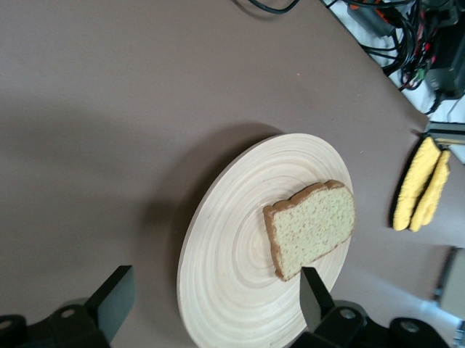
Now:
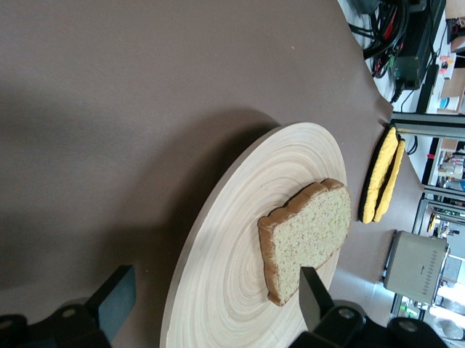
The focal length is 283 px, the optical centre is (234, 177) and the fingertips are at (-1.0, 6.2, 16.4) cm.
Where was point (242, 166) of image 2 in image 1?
[238, 163]
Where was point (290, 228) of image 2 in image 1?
[291, 217]
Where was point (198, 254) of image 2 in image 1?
[206, 224]
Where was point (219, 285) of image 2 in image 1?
[227, 251]
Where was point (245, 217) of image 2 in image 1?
[250, 204]
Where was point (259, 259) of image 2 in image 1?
[266, 240]
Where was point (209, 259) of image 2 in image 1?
[217, 230]
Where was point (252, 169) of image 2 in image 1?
[251, 166]
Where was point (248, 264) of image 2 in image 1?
[255, 242]
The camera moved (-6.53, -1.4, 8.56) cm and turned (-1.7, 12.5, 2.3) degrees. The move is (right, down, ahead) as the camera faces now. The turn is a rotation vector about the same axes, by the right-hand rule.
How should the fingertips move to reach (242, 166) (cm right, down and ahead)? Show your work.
Same point in image 1: (238, 163)
Lens distortion: small
With the camera's turn undone = (238, 163) rotated by (1.7, -12.5, -2.3) degrees = (175, 155)
Parallax in x = 175 − 242 = -67 px
Pixels from centre = 175 − 234 = -59 px
Depth = (focal length × move right − pixels from centre × move ahead) ÷ parallax = (283 × (-6.53) − (-59) × 8.56) ÷ (-67) = (-1847.99 − (-505.04)) ÷ (-67) = -1342.95 ÷ (-67) = 20.0 cm
Right of the camera = (x − centre x) × depth ÷ focal length = (242 − 234) × 20.0 ÷ 283 = 0.6 cm
Down from the camera = (y − centre y) × depth ÷ focal length = (166 − 177) × 20.0 ÷ 283 = -0.8 cm
Offset = (right, down, depth) − fingertips = (0.6, -0.8, 20.0) − (-1.0, 6.2, 16.4) = (1.6, -7.0, 3.6) cm
Between the fingers? no
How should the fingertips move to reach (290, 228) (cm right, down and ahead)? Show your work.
Same point in image 1: (291, 217)
Lens distortion: small
With the camera's turn undone = (291, 217) rotated by (1.7, -12.5, -2.3) degrees = (230, 207)
Parallax in x = 230 − 290 = -60 px
Pixels from centre = 230 − 234 = -4 px
Depth = (focal length × move right − pixels from centre × move ahead) ÷ parallax = (283 × (-6.53) − (-4) × 8.56) ÷ (-60) = (-1847.99 − (-34.24)) ÷ (-60) = -1813.75 ÷ (-60) = 30.2 cm
Right of the camera = (x − centre x) × depth ÷ focal length = (290 − 234) × 30.2 ÷ 283 = 6.0 cm
Down from the camera = (y − centre y) × depth ÷ focal length = (228 − 177) × 30.2 ÷ 283 = 5.4 cm
Offset = (right, down, depth) − fingertips = (6.0, 5.4, 30.2) − (-1.0, 6.2, 16.4) = (7.0, -0.8, 13.8) cm
Between the fingers? no
